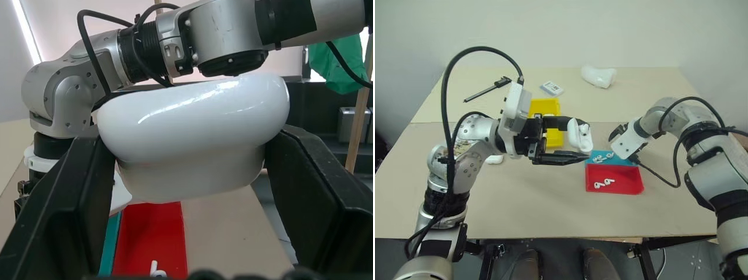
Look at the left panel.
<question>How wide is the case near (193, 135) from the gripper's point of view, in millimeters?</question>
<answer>Width-wise, the case near (193, 135) comes in at 47 mm.</answer>
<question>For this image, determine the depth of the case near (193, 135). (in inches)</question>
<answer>The z-distance from the camera to the case near (193, 135) is 3.0 in.</answer>
